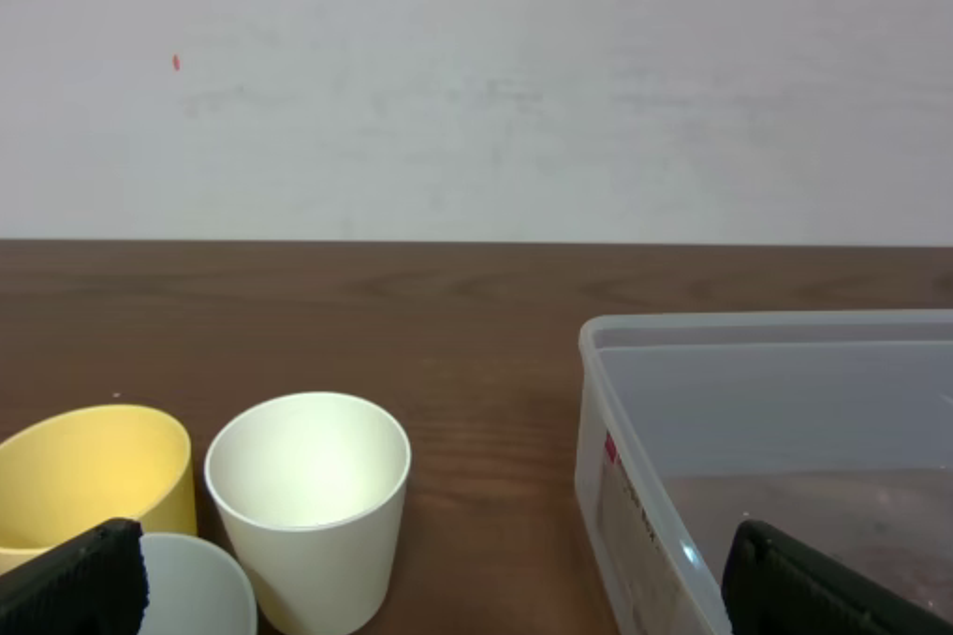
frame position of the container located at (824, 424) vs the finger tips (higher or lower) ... Higher
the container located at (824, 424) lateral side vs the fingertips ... Right
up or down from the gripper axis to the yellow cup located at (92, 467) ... Down
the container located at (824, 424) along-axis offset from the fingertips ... 20.5 cm
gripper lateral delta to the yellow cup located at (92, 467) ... Left: 14.3 cm
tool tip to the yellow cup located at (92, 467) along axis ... 13.7 cm
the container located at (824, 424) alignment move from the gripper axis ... Right: 21.7 cm; down: 11.5 cm
